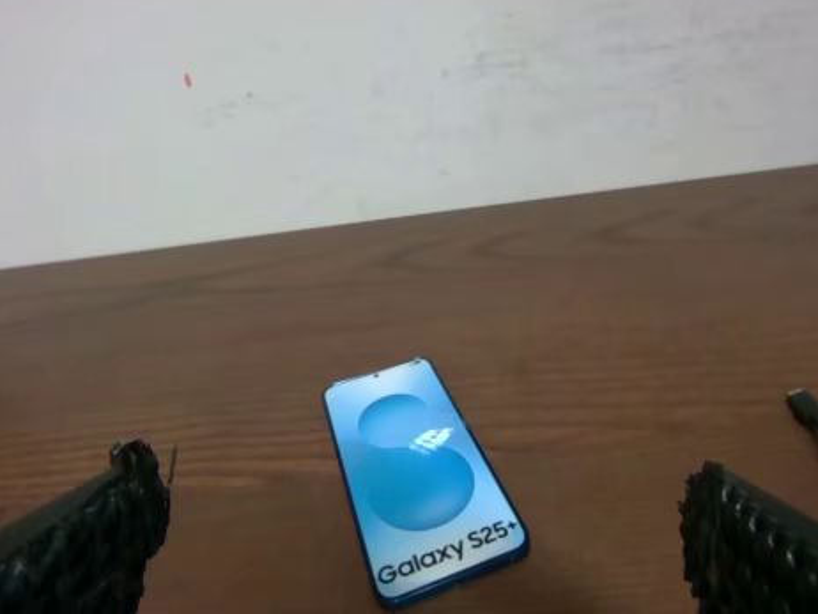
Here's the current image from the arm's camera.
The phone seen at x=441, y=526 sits 27 centimeters from the camera.
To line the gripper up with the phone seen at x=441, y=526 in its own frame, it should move 1 centimeter to the right and 15 centimeters down.
